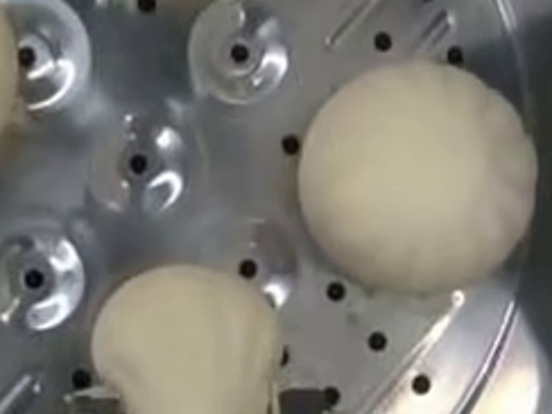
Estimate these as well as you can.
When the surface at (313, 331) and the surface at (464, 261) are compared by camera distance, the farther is the surface at (313, 331).
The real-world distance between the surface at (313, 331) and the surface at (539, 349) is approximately 7.1cm.
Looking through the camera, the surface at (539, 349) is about 24.6cm away.
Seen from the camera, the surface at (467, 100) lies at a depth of 23.0cm.
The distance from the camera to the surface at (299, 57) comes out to 25.5cm.
